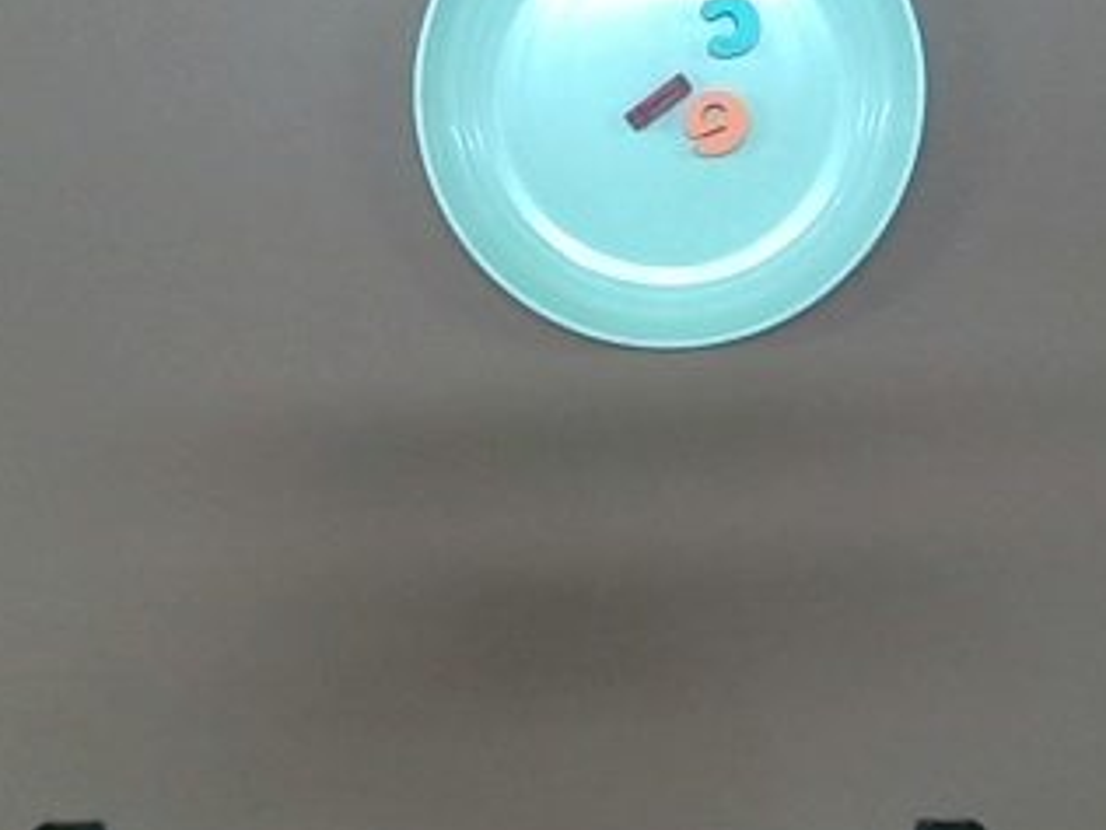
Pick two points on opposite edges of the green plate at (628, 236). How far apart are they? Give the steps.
Actual span ≈ 19.7 cm
Edges: (414, 89), (922, 89)
Apparent span = 922 − 414 = 508 px
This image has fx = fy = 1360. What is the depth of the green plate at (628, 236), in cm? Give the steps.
Distance = focal length × actual span / apparent span = 1360 × 19.7 / 508 = 52.7 cm
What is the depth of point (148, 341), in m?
0.57
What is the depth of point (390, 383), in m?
0.57
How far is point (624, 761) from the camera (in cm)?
59.7
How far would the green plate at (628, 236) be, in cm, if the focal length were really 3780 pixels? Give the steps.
Distance = focal length × actual span / apparent span = 3780 × 19.7 / 508 = 146.6 cm
